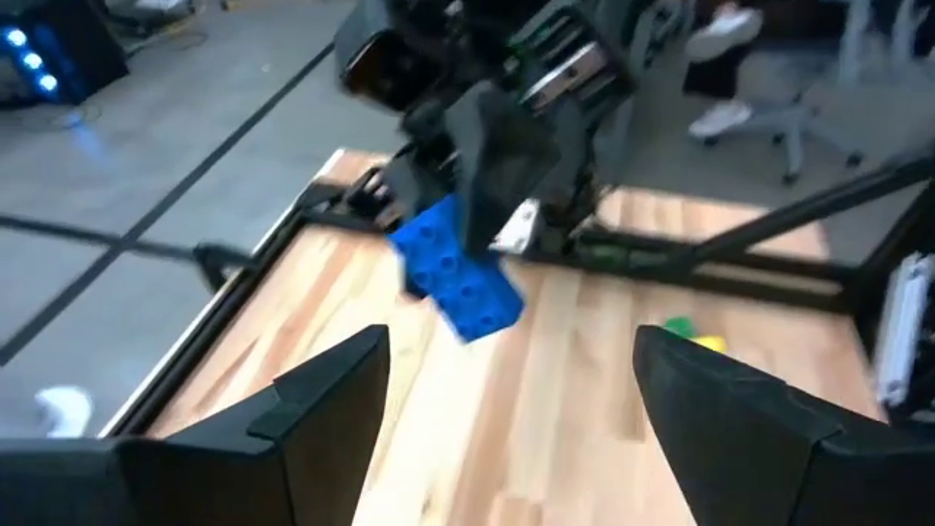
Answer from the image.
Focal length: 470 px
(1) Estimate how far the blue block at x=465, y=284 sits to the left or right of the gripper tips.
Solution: About 1.4cm to the left, I think.
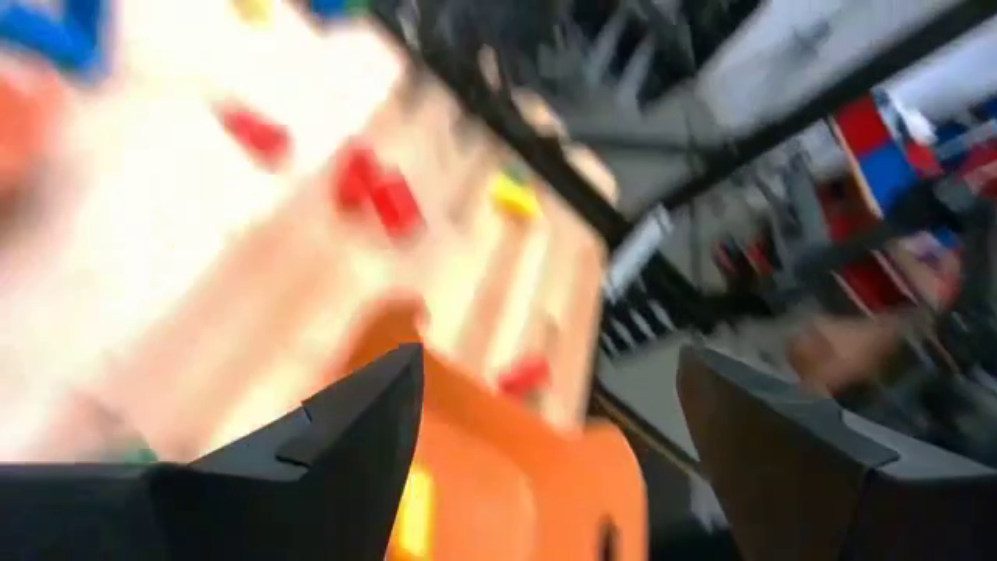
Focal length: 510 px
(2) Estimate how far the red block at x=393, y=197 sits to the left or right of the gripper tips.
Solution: About 12.1cm to the left, I think.
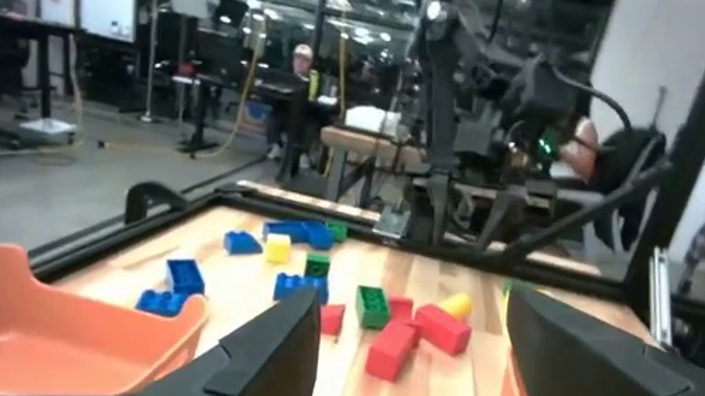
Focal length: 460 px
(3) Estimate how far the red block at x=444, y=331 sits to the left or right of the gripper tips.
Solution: About 6.8cm to the right, I think.
